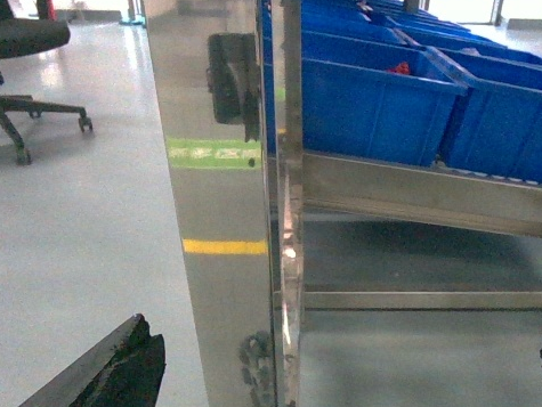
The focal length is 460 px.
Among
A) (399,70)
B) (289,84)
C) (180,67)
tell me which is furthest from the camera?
(399,70)

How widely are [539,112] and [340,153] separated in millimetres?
364

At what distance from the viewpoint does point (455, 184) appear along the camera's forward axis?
0.806 meters

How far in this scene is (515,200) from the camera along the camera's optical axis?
0.811 metres

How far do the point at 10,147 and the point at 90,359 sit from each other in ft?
6.614

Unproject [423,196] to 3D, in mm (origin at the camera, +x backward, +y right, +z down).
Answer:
(-824, 282, -13)

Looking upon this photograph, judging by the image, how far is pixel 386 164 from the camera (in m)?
0.803

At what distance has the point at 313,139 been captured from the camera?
842mm

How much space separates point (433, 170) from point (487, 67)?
43.4 centimetres

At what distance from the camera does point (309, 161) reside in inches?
31.72

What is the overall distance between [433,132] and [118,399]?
2.696 feet

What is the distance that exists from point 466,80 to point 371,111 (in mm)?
174

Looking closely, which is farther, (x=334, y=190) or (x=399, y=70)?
(x=399, y=70)

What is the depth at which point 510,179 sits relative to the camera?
32.80 inches

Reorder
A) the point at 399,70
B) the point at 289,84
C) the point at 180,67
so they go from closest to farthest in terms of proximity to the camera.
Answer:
the point at 180,67 → the point at 289,84 → the point at 399,70

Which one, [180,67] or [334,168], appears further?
[334,168]

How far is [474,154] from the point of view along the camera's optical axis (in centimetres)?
83.9

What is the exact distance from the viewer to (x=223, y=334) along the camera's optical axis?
0.197 meters

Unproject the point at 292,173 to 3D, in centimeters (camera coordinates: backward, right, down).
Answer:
(-71.0, 3.4, -4.6)

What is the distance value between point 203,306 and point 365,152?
2.303 feet

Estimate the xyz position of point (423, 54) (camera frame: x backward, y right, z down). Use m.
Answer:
(-1.021, 0.346, -0.339)

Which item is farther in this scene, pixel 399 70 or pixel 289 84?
pixel 399 70

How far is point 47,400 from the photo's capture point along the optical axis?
0.074 metres
